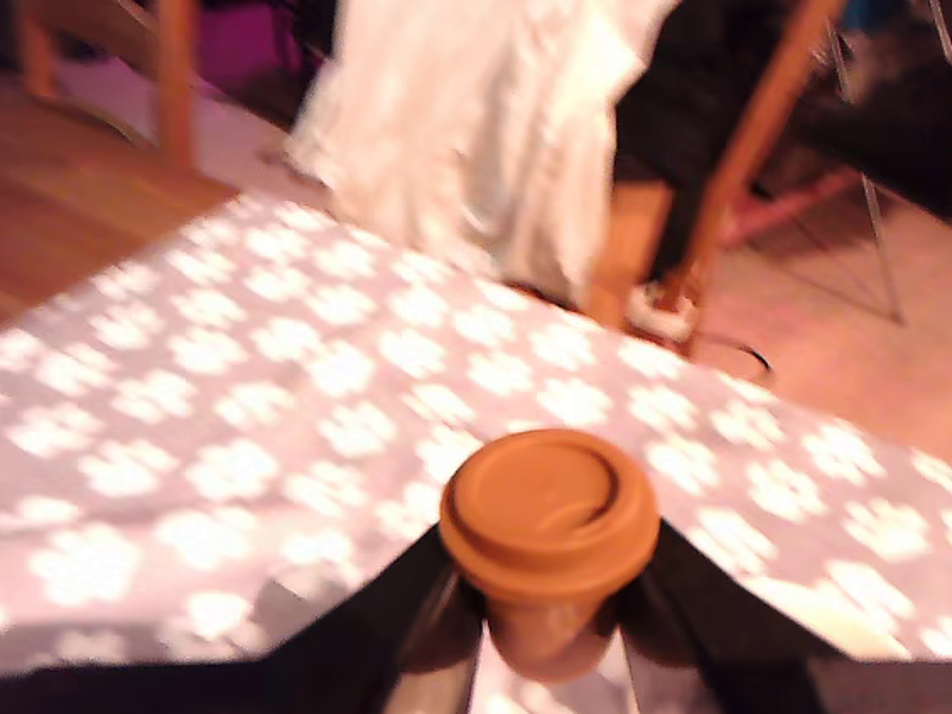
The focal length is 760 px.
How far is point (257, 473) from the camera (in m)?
0.336
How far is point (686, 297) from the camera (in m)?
0.947
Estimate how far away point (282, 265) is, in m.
0.464
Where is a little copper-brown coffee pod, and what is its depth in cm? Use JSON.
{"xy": [549, 524], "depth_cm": 10.3}
